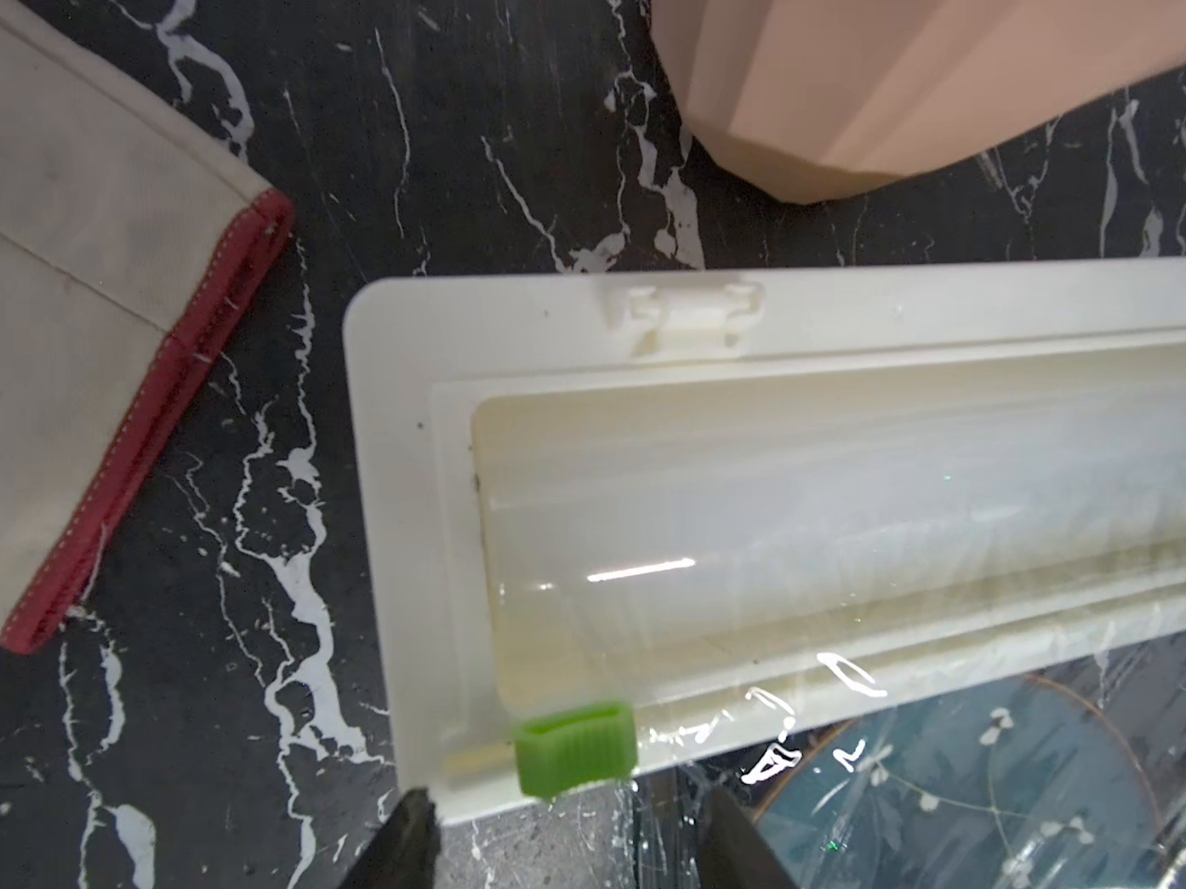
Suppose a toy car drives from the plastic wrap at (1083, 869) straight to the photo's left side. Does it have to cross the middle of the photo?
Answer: yes
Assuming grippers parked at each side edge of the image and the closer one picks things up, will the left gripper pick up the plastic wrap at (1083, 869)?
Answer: no
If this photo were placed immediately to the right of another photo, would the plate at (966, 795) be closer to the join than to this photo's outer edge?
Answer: no
